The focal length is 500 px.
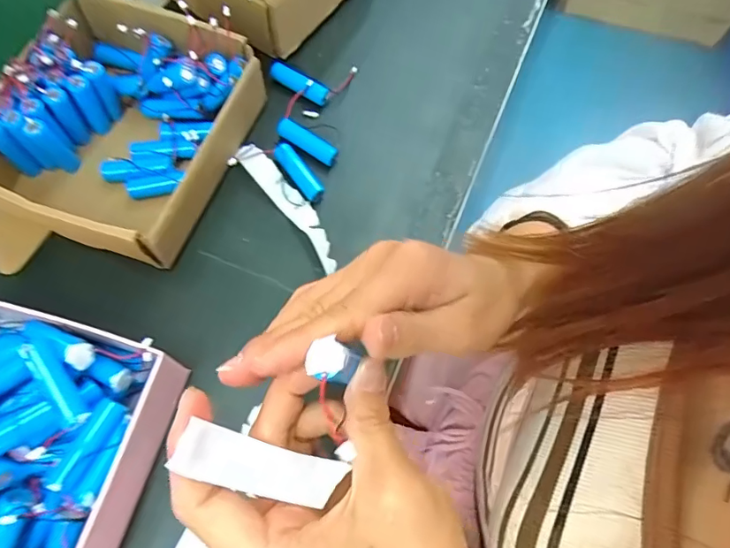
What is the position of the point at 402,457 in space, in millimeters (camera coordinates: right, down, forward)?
(14, 67, 183)

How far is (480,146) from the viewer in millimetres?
411

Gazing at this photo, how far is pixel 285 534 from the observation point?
6.65 inches

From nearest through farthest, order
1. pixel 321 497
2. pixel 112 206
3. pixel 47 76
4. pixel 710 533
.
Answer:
pixel 710 533
pixel 321 497
pixel 47 76
pixel 112 206

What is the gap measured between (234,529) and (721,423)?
165mm

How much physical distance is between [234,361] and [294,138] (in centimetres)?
24.4

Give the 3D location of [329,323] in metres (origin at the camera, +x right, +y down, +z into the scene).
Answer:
(-0.014, 0.019, 0.190)

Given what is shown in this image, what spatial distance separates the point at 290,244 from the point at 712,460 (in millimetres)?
274

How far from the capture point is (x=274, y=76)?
410 mm

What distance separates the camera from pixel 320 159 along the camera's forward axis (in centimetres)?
38.8

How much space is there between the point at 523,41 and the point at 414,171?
0.17 meters

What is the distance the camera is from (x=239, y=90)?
0.36 metres

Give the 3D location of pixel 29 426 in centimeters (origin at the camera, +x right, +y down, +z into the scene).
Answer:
(-16.9, 7.7, 25.3)

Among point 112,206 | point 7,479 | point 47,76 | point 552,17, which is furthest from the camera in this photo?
point 552,17

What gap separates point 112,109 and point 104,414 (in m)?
0.23

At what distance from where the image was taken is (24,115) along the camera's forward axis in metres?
0.32

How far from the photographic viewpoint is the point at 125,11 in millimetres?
365

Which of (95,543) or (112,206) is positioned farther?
(112,206)

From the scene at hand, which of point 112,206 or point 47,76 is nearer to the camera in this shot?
point 47,76

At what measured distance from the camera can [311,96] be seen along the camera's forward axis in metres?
0.41

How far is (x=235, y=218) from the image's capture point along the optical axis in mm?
366

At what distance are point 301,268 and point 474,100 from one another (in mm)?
212
